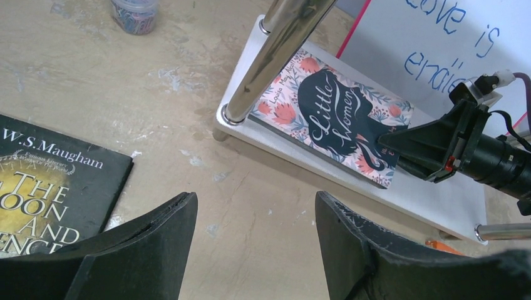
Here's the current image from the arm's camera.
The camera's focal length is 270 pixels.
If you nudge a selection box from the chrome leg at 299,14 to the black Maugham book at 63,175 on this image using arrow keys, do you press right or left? left
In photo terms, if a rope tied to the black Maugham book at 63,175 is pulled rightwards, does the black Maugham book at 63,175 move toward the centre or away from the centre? toward the centre
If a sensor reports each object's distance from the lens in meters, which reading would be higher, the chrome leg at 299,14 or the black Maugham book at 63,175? the black Maugham book
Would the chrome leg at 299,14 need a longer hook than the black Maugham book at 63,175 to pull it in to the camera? no
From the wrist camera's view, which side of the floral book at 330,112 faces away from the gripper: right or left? right
